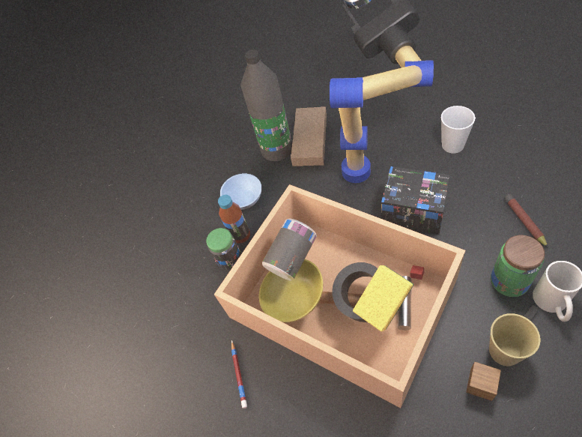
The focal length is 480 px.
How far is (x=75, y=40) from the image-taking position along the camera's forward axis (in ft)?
5.794

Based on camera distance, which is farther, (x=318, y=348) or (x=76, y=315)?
(x=76, y=315)

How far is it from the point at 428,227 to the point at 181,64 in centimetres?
99.0

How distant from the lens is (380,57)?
4.782 ft

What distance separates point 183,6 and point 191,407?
1430 millimetres

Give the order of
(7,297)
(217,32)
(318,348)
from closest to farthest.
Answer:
(318,348), (7,297), (217,32)

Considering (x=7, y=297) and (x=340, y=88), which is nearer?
(x=340, y=88)

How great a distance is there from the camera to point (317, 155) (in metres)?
1.235

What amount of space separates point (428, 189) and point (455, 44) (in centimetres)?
62.5

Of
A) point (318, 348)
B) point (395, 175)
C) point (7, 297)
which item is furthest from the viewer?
point (7, 297)

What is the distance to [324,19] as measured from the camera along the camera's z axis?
5.269 feet

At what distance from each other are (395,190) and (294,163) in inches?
12.13

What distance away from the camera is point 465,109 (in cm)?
116.3

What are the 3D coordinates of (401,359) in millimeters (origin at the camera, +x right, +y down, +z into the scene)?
(219, 278, 950)

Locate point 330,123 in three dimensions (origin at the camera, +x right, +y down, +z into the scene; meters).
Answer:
(0.111, -0.264, 1.338)

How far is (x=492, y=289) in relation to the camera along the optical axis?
1003mm

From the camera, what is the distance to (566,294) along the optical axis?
88.7cm

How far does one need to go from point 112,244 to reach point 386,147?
0.744 m

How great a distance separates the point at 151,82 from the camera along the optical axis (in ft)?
5.123

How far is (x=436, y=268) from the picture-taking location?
101.8 centimetres

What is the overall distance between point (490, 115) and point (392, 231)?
1.686 feet

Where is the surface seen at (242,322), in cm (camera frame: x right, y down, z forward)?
(-10.4, 22.3, 103.4)
